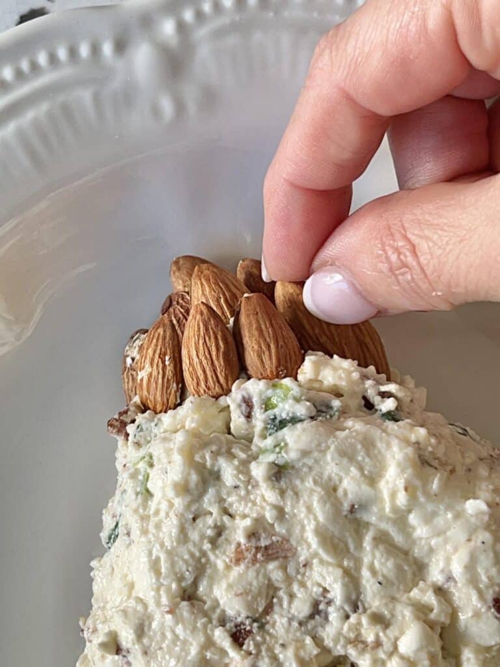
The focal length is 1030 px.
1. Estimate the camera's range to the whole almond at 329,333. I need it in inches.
7.6
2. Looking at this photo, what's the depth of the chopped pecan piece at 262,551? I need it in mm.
162
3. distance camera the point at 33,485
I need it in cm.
20.4
